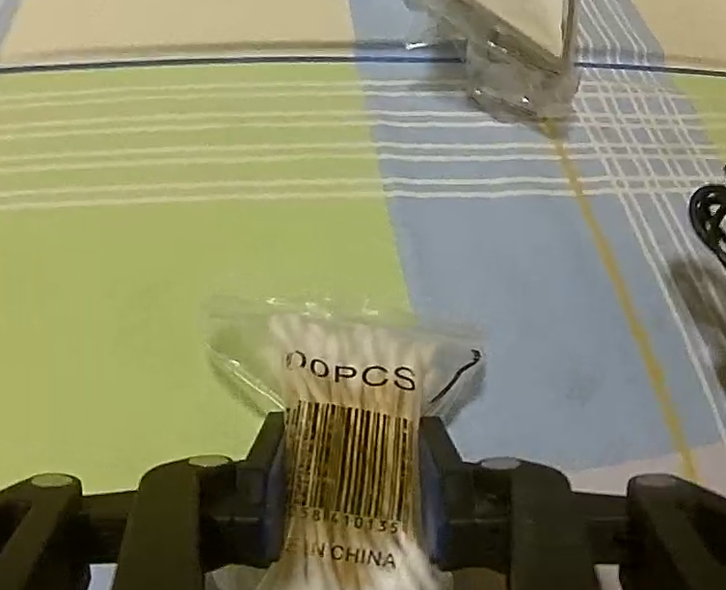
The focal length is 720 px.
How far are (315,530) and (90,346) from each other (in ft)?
0.304

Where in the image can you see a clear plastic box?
(504, 21)

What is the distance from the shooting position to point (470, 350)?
0.170 metres

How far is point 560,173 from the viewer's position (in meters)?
0.252

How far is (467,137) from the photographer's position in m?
0.258

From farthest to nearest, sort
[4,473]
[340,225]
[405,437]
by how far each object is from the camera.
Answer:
[340,225]
[4,473]
[405,437]

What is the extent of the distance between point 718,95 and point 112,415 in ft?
0.935

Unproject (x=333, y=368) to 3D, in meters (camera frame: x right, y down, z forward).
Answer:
(-0.006, 0.016, 0.151)

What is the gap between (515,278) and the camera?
22.3 cm

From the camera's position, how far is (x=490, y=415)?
0.639 feet

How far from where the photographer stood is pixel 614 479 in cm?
18.6

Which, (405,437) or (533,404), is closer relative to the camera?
(405,437)

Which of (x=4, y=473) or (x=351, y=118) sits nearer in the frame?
(x=4, y=473)

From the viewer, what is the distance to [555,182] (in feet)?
0.819

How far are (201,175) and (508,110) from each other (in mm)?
120

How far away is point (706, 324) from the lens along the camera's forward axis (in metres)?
0.220

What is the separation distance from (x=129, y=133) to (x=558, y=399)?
16.8cm

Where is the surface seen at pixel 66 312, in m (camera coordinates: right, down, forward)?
(-0.086, 0.006, 0.198)
